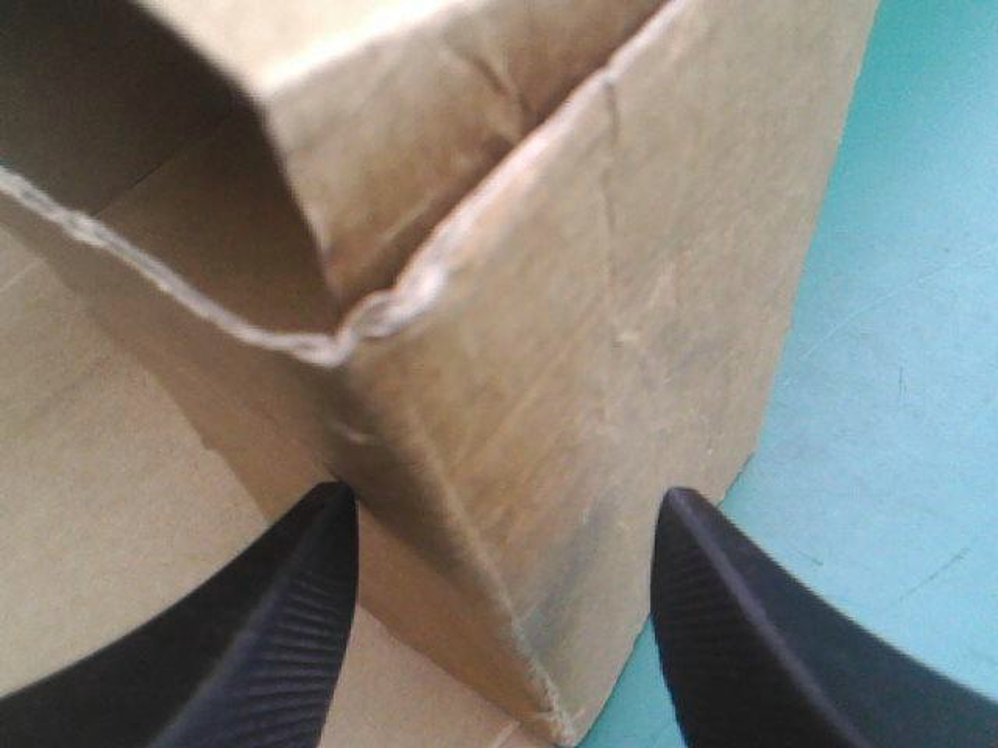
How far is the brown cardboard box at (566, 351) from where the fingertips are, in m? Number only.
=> 0.04
